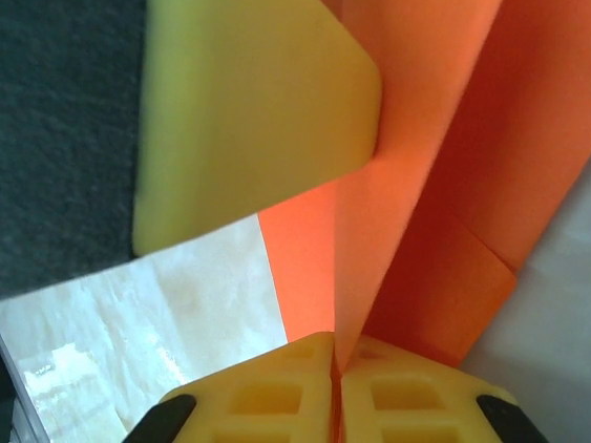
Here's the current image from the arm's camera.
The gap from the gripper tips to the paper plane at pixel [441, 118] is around 6.0 centimetres.
